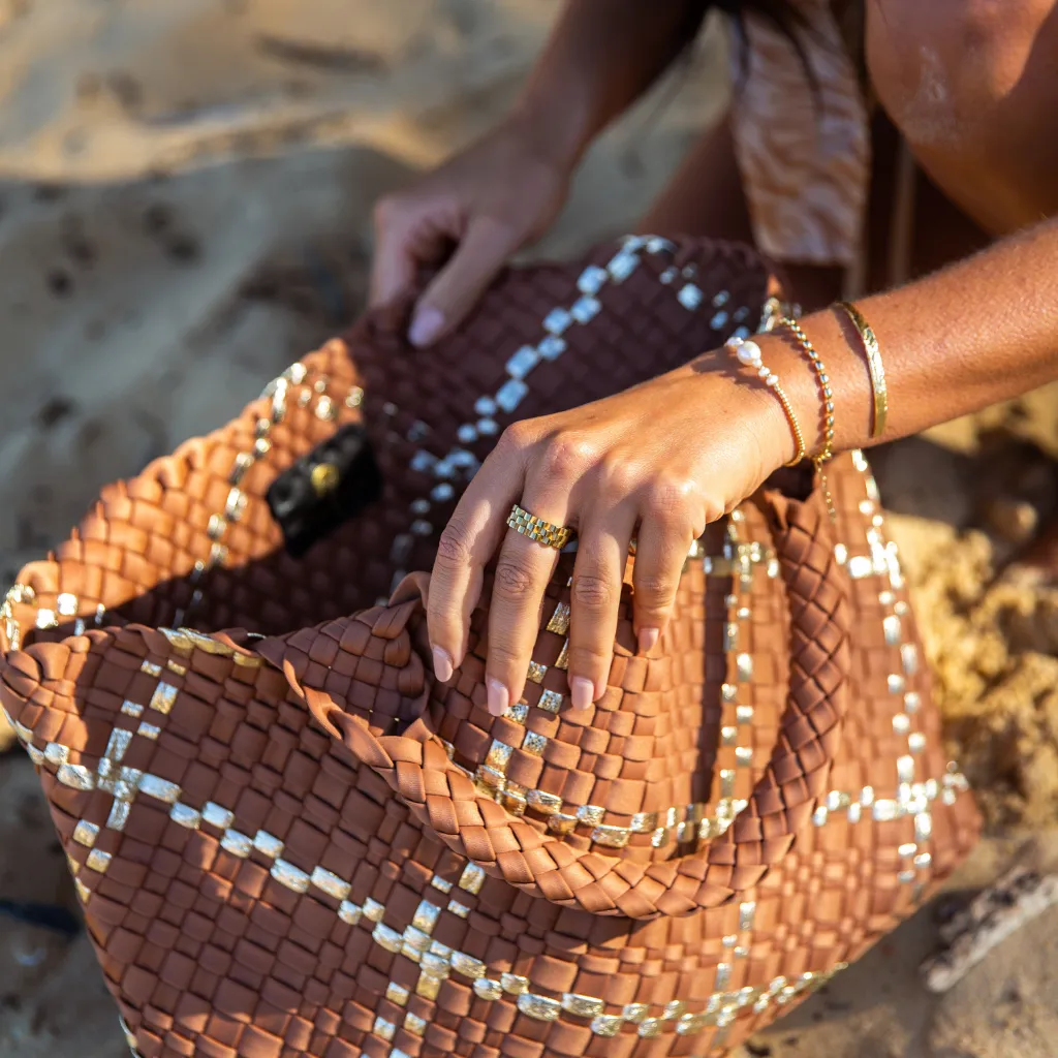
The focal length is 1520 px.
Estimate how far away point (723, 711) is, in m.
0.50
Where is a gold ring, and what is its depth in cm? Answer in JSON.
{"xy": [538, 528], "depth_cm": 46.4}
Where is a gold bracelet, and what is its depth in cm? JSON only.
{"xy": [828, 407], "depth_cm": 49.2}
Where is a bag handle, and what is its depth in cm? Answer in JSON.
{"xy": [541, 849], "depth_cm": 46.6}
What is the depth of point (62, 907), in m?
0.60
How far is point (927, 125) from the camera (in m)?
0.56
